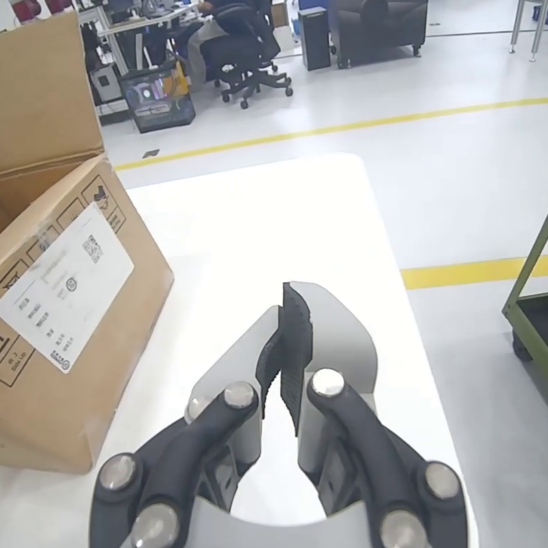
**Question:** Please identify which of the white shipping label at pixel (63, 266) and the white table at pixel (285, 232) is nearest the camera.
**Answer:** the white shipping label

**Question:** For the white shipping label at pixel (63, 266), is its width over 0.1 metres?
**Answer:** no

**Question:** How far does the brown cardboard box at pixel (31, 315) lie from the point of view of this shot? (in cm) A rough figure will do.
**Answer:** about 22 centimetres

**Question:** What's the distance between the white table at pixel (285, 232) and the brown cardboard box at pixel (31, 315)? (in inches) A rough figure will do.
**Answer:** about 12 inches

